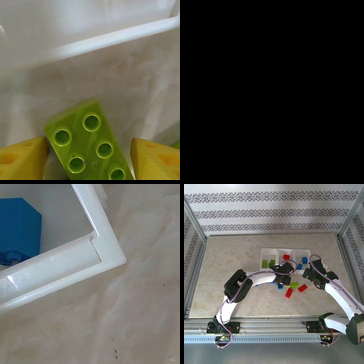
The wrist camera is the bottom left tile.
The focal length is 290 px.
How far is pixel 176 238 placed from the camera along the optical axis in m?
0.219

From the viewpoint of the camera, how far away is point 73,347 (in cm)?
22.6

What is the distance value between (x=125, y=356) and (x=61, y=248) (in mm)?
91

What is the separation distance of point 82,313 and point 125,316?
0.034 m

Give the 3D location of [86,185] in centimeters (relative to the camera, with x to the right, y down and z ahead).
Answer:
(-0.1, -4.9, 16.9)

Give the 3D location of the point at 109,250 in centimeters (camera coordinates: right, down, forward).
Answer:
(1.3, -1.5, 19.2)

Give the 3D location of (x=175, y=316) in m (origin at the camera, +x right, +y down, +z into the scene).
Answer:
(0.063, 0.031, 0.207)

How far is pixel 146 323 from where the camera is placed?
0.698 ft

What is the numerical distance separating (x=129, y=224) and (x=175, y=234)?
0.122ft

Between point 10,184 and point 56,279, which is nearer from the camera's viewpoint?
point 56,279

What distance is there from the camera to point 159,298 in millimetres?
214

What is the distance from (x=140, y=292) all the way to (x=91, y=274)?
42 millimetres

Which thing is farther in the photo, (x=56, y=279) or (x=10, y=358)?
(x=10, y=358)

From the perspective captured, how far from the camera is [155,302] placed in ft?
0.702

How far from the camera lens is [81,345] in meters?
0.225

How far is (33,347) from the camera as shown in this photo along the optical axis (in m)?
0.236

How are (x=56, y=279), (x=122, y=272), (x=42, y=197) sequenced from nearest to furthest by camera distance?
(x=56, y=279) < (x=122, y=272) < (x=42, y=197)

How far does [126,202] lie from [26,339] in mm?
135

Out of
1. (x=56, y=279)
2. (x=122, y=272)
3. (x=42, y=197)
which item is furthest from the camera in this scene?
(x=42, y=197)

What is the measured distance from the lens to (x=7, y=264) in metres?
0.243

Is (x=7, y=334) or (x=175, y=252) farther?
(x=7, y=334)

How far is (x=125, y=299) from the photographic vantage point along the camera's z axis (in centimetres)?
22.1

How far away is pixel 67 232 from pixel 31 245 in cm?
3.0
